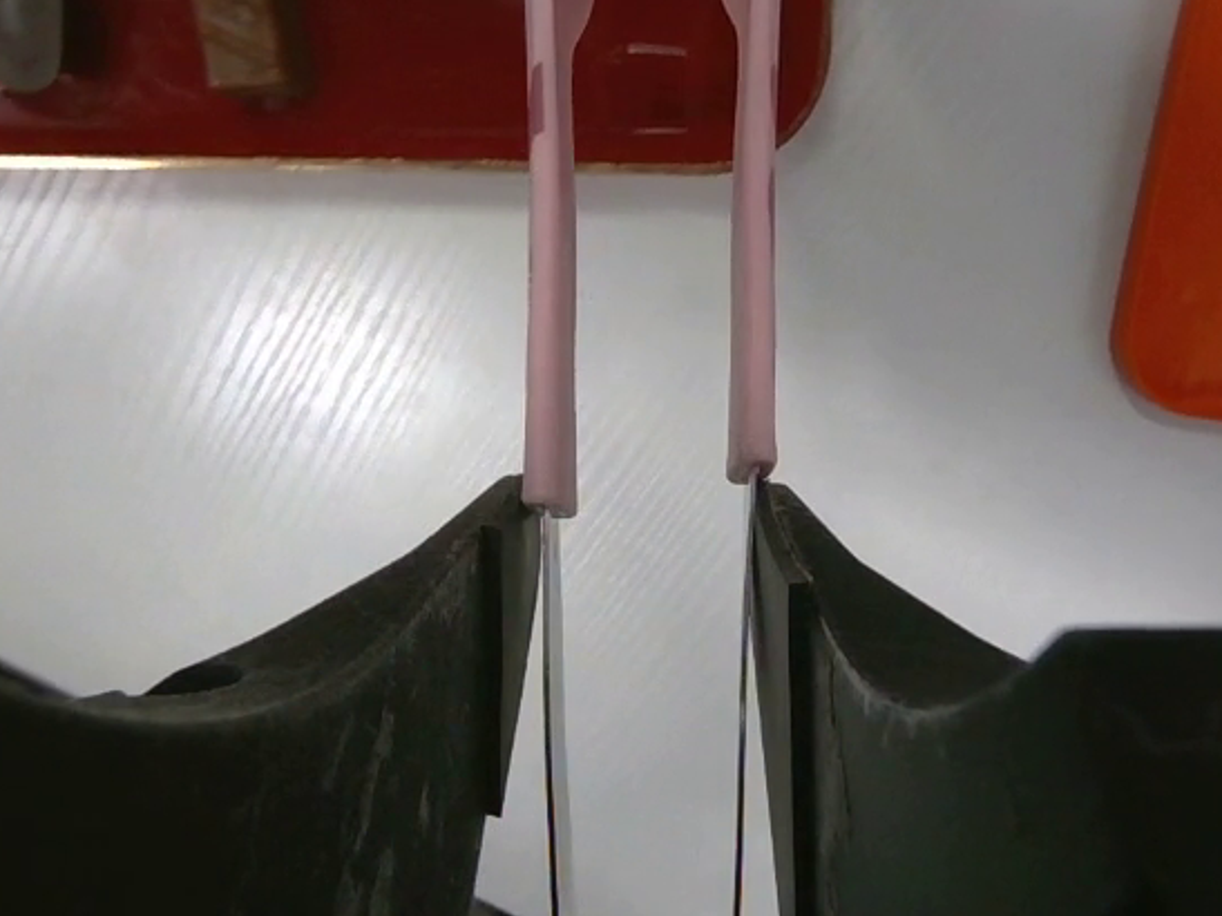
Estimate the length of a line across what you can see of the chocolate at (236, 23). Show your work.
Real size ≈ 2.3 cm
Edges: (200, 31), (299, 11)
Size in pixels = √((299 − 200)² + (31 − 11)²) = 101 px
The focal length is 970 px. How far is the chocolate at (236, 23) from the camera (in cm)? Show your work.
Depth = focal length × real size ÷ size in pixels = 970 × 2.3 ÷ 101 = 22.1 cm
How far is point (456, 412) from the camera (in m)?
0.271
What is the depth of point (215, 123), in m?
0.243
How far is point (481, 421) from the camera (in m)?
0.272
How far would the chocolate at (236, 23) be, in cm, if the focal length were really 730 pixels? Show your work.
Depth = focal length × real size ÷ size in pixels = 730 × 2.3 ÷ 101 = 16.6 cm
